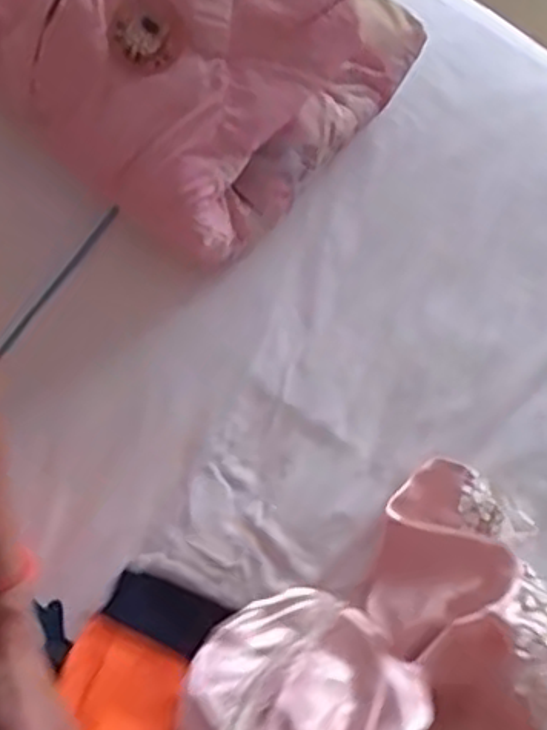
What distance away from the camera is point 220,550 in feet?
2.089

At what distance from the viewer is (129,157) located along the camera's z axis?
2.018 ft

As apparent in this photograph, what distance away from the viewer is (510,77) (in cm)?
73.2

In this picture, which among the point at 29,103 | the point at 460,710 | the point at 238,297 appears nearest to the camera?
the point at 460,710

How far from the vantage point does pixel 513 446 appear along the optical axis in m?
0.663

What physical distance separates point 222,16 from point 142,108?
8.0 centimetres

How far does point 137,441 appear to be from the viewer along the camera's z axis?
66.3 cm

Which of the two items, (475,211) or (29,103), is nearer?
(29,103)

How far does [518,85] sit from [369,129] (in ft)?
0.432

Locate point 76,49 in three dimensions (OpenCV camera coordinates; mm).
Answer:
(-131, -207, 604)

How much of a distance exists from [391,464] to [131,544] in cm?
20.1

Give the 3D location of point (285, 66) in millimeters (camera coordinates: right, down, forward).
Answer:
(8, -197, 604)

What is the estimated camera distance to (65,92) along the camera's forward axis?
61.2 cm

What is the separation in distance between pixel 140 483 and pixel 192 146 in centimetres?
24.4

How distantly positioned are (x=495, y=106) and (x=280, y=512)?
371 mm

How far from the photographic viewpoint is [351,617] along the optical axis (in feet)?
1.682

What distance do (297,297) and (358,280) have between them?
0.161 ft

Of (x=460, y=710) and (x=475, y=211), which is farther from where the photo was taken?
(x=475, y=211)

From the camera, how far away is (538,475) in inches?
25.90

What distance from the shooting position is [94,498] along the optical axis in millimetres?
654

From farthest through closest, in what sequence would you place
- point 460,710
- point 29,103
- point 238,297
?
point 238,297 > point 29,103 > point 460,710

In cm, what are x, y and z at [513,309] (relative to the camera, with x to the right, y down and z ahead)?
(18.7, -4.2, 68.7)

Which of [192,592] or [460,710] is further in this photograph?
[192,592]
